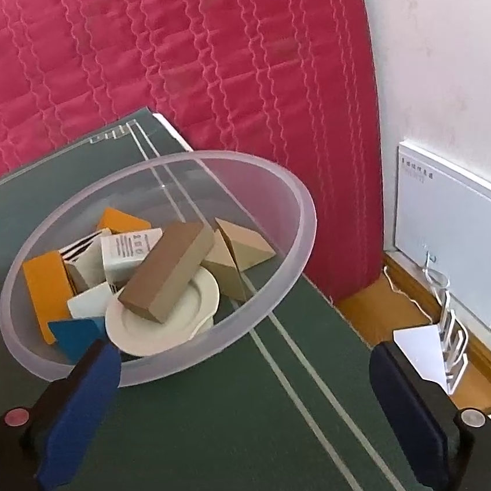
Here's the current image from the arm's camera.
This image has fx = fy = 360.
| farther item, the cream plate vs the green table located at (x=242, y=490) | the cream plate |
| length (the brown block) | 6.3 centimetres |
